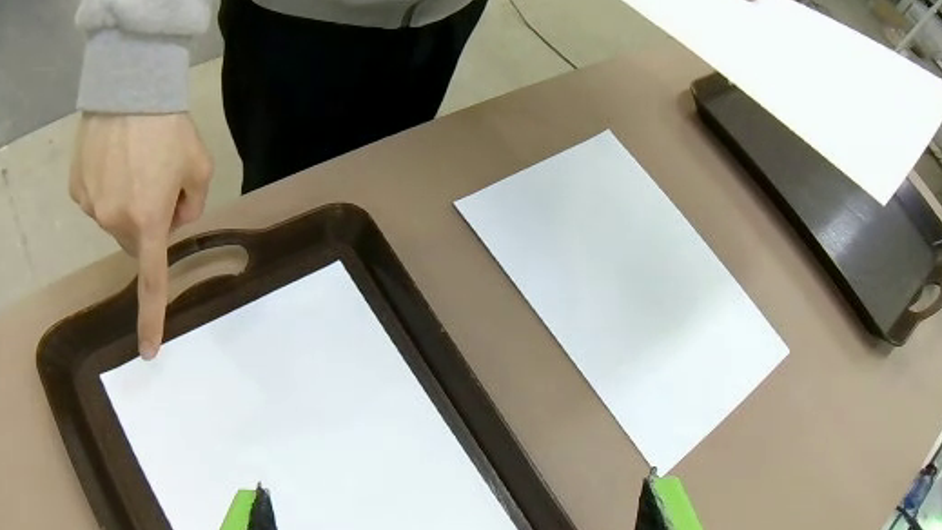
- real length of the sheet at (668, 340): 294 millimeters
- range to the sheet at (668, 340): 567 millimeters
